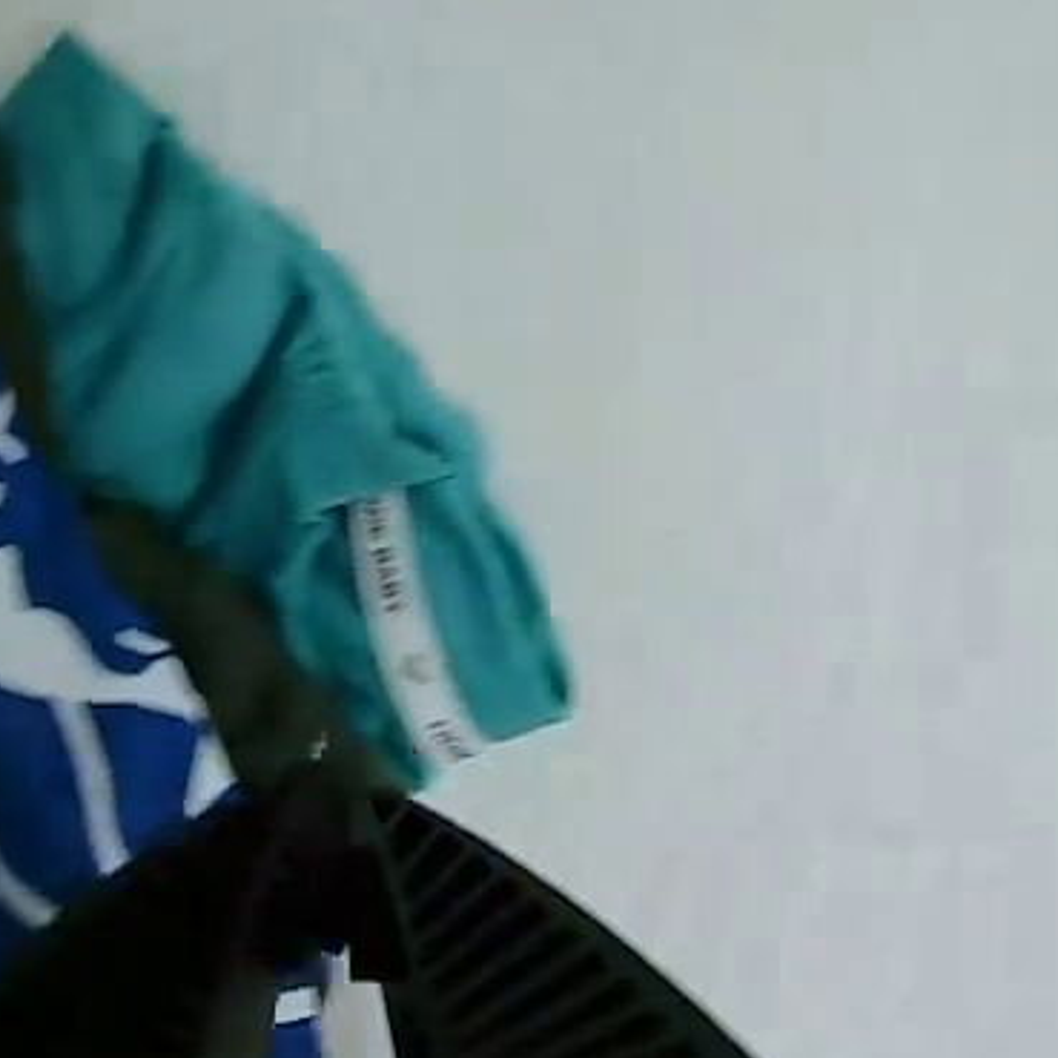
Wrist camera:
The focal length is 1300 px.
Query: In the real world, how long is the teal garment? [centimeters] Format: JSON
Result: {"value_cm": 13.6}
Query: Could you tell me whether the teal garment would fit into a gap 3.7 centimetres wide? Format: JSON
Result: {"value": false}
